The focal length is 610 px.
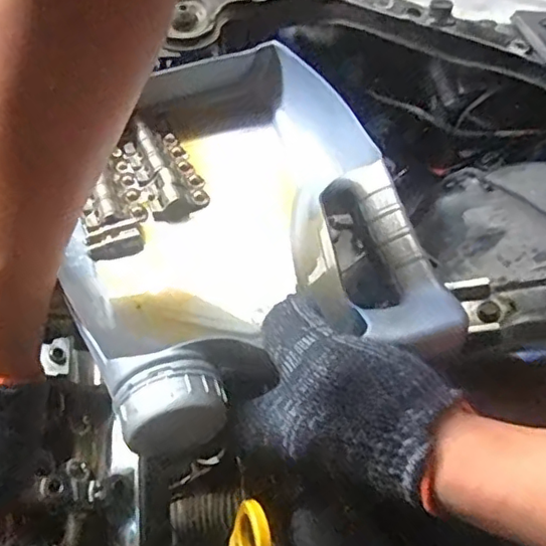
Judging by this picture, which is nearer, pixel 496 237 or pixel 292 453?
pixel 292 453

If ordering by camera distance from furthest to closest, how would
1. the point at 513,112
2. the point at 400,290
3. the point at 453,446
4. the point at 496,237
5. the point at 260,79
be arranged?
1. the point at 513,112
2. the point at 496,237
3. the point at 260,79
4. the point at 400,290
5. the point at 453,446

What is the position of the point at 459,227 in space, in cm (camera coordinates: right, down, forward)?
(17.8, -4.3, 59.8)

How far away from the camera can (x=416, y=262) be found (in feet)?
1.128

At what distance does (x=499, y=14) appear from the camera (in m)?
0.643

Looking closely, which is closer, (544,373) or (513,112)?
(544,373)

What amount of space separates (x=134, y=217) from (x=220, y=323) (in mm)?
102

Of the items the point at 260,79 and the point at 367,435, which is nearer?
the point at 367,435

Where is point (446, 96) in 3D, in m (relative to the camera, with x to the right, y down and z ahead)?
(0.183, -0.186, 0.657)

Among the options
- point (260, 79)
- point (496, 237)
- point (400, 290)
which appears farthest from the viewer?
point (496, 237)

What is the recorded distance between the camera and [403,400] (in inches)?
10.58

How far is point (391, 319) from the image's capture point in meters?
0.316

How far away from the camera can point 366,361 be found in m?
0.269

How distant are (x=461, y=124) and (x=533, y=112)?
0.229 feet

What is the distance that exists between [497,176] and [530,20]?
158mm

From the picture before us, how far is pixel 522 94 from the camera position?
63.3cm

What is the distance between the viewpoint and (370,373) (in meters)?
0.268

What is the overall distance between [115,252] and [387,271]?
7.29 inches

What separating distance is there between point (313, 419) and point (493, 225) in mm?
364

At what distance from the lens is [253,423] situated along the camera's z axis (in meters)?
0.300

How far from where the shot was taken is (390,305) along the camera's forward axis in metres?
0.332

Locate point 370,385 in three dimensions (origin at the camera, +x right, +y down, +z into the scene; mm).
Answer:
(42, 49, 268)
